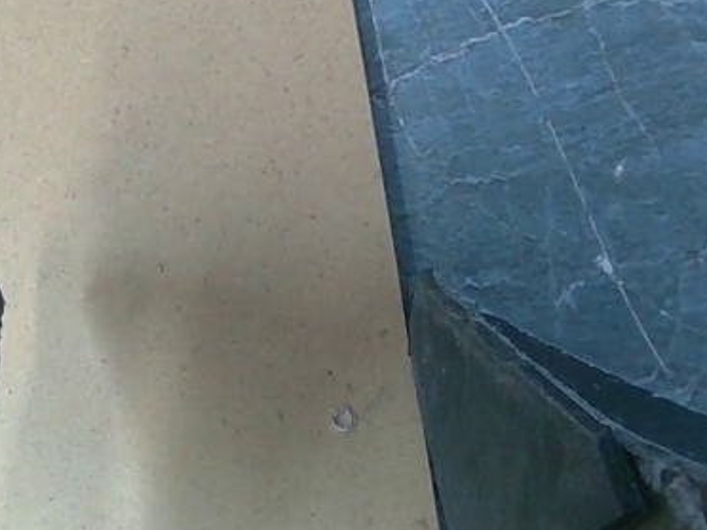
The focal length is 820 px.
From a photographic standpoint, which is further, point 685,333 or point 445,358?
point 685,333

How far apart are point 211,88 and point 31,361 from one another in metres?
0.07

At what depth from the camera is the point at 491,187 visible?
0.16m

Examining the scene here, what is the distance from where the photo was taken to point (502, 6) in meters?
0.15

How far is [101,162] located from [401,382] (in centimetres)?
7.5

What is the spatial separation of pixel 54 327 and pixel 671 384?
0.12m

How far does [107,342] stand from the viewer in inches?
6.60

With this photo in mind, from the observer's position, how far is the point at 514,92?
0.15m

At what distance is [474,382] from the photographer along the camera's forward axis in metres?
0.12

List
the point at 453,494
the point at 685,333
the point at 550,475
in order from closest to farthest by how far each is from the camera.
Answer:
the point at 550,475, the point at 453,494, the point at 685,333

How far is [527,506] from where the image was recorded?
9.9 centimetres

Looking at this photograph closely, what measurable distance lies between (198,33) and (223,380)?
7.1 centimetres

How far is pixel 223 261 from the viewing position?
0.17 meters

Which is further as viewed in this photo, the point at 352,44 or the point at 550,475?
the point at 352,44

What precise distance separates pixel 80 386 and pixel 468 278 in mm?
82

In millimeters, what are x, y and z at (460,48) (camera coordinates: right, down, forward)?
(19, -41, 156)

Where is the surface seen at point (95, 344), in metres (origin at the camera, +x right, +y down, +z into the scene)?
(-0.054, 0.017, 0.168)

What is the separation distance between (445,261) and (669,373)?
0.134ft

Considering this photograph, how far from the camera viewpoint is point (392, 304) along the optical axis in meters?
0.16

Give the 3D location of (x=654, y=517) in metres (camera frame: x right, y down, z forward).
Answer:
(0.024, 0.020, 0.073)

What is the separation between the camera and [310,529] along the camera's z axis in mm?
164

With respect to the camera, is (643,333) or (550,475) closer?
(550,475)

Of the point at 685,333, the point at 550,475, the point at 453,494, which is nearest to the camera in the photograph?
the point at 550,475
